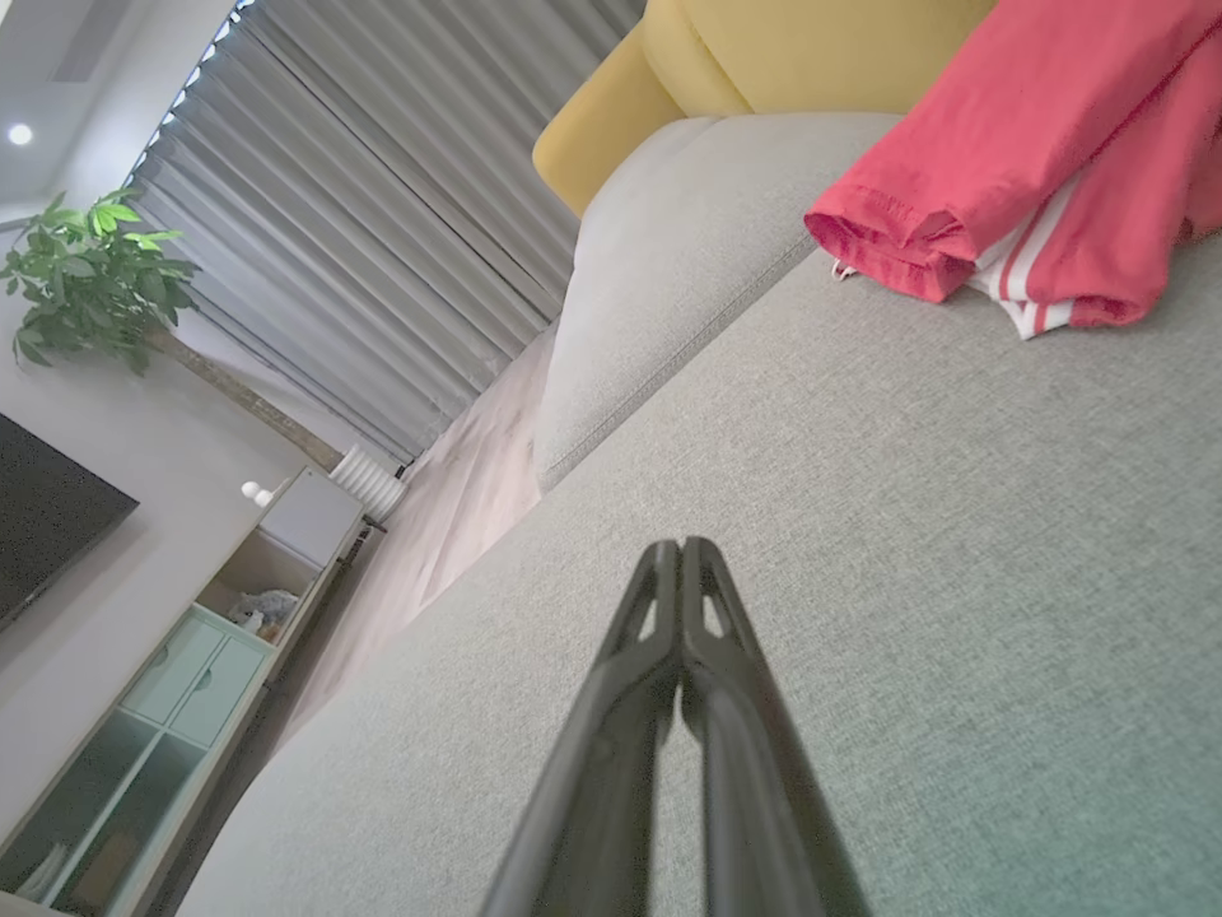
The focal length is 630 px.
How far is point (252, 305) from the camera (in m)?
3.57
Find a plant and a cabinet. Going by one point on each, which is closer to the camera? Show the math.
Plant: pixel (94, 273), depth ≈ 265.9 cm
Cabinet: pixel (191, 689), depth ≈ 198.3 cm
Comparison: 198.3 < 265.9
Closer to the camera: cabinet
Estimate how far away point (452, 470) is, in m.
2.95
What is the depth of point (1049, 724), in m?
0.14
